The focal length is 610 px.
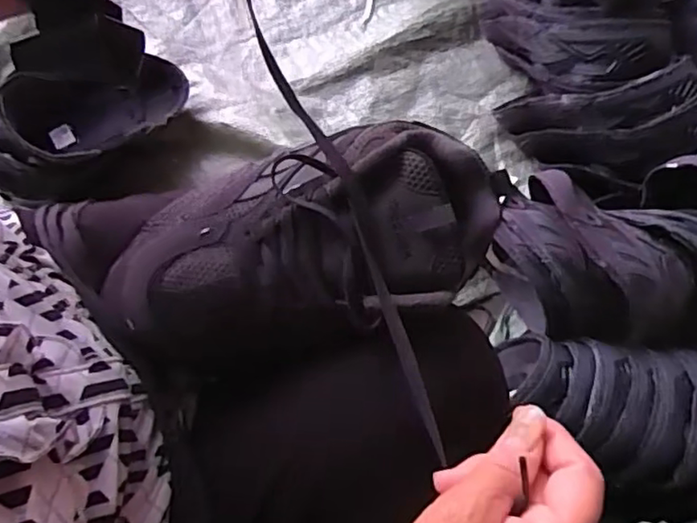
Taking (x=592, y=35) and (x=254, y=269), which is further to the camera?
(x=592, y=35)

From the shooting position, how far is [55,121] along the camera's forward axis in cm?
80.0

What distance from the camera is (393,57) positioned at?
2.811 ft

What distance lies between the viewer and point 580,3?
0.680 meters

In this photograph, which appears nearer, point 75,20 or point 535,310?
point 75,20

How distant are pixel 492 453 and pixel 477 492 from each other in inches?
0.87

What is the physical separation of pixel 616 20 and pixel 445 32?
0.833ft

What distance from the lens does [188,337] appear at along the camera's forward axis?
1.243ft

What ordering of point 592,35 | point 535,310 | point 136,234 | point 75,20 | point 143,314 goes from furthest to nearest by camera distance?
point 535,310, point 592,35, point 136,234, point 143,314, point 75,20

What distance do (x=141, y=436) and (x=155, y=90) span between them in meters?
0.573

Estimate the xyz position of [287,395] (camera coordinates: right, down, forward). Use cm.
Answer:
(-3.8, 8.4, 37.9)

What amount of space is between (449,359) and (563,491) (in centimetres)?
12.8

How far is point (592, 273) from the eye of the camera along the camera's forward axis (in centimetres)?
64.6

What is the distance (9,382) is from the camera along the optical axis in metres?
0.254

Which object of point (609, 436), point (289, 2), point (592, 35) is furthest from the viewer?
point (289, 2)

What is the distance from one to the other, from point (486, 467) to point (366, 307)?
0.115 metres

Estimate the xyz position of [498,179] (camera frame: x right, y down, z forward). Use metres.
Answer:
(0.092, -0.050, 0.375)

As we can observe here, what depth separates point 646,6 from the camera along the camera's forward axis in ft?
2.174

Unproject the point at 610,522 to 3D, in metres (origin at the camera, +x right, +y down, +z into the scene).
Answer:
(0.293, 0.292, 0.683)

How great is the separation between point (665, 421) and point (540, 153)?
0.352 m

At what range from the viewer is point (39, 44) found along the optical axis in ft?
1.074

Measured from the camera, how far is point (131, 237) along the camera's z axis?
0.407m

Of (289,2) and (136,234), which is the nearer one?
(136,234)
